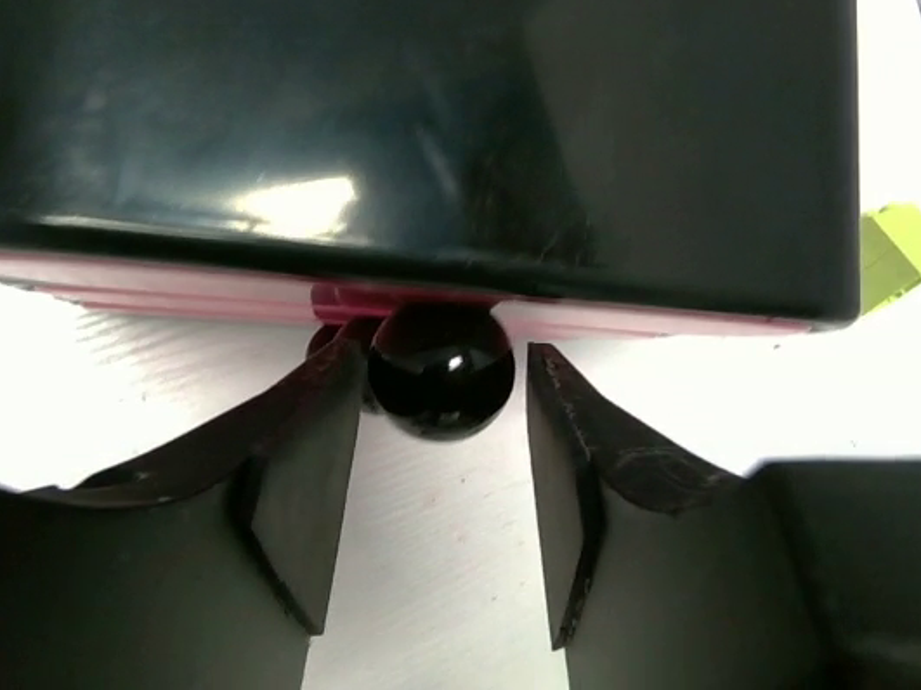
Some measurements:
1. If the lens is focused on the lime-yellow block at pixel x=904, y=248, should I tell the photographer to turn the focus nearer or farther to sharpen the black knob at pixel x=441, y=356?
nearer
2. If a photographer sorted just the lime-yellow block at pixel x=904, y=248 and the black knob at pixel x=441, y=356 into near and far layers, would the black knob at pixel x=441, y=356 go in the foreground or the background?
the foreground
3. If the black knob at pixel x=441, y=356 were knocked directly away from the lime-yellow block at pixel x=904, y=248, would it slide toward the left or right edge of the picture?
left
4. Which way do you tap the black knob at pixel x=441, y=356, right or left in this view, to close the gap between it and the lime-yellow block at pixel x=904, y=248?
right
